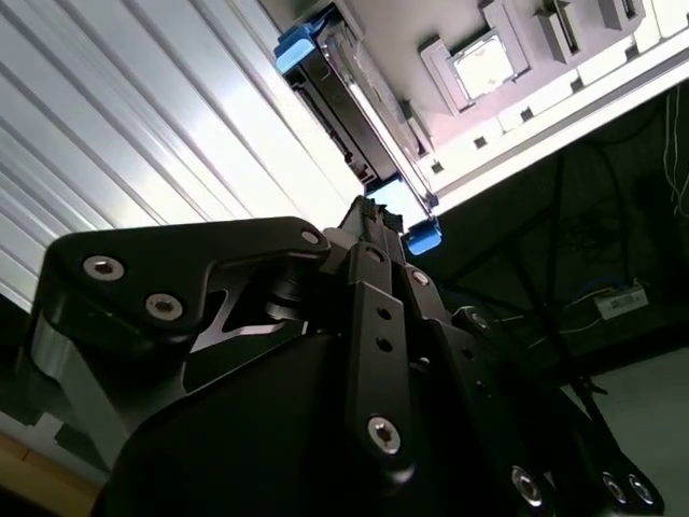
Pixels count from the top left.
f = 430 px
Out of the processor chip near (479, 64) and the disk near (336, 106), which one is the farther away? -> The processor chip.
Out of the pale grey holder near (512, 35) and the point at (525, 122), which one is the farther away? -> The point at (525, 122).
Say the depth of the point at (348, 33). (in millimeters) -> 253 millimeters, roughly.
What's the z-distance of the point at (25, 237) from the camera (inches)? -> About 16.4 inches from the camera.
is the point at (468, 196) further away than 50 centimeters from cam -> no
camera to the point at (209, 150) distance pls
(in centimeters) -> The depth is 36.0 centimeters.
